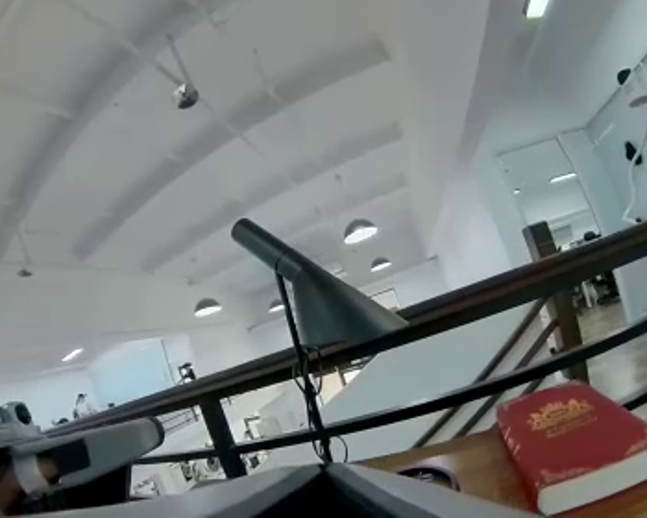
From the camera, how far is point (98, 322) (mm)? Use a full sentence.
From the viewpoint of this photo, point (98, 322) is 4794 mm away.
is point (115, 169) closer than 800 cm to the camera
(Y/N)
Y.
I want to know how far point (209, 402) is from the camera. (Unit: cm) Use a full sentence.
Point (209, 402) lies at roughly 75.9 cm from the camera.
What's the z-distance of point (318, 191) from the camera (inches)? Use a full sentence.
The camera is separated from point (318, 191) by 217.9 in.
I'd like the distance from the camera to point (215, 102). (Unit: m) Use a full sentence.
Point (215, 102) is at a depth of 3.069 m.
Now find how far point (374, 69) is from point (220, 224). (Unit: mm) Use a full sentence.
A string stretched from point (220, 224) to point (374, 69) would measure 3711 mm.
